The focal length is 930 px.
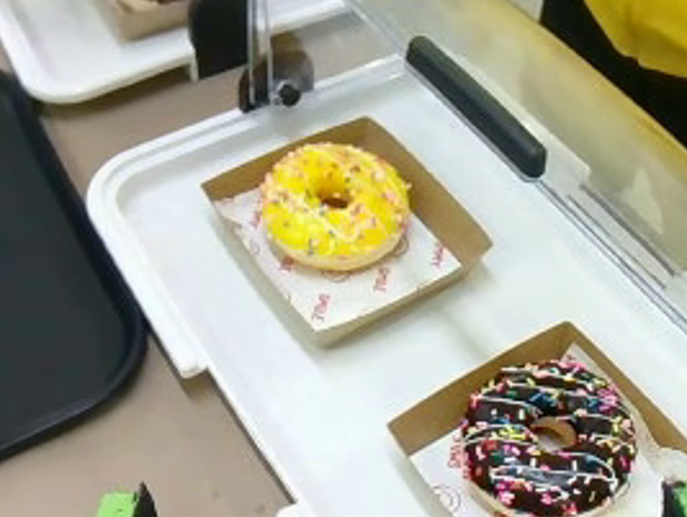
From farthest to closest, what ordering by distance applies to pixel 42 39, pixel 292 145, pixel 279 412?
pixel 42 39 → pixel 292 145 → pixel 279 412

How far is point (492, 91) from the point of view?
16.56 inches

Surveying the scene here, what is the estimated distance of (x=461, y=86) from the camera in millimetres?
397

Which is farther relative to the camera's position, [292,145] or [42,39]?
[42,39]

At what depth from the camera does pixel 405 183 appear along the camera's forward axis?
0.594 meters

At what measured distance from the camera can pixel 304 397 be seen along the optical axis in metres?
0.525

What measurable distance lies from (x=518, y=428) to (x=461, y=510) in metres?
0.052

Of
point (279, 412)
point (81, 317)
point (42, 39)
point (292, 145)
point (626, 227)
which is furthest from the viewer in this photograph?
point (42, 39)

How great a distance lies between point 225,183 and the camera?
1.980 feet

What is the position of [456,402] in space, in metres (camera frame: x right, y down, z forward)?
(0.060, 0.078, 0.499)

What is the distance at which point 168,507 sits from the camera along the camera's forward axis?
487mm

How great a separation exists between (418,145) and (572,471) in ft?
0.939

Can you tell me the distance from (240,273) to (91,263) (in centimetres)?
10.0

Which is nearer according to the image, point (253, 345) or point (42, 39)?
point (253, 345)

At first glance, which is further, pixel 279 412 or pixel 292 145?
pixel 292 145

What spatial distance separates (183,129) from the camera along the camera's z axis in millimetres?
671

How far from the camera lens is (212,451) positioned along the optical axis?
20.05 inches

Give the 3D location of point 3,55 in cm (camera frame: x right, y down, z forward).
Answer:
(-28.5, -16.4, 72.9)

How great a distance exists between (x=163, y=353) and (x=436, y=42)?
245 millimetres

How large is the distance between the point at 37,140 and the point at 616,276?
0.418m

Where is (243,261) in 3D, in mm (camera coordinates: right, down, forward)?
(-64, 2, 587)

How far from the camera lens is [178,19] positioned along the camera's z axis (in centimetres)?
73.0

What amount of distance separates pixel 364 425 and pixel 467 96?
0.678 feet
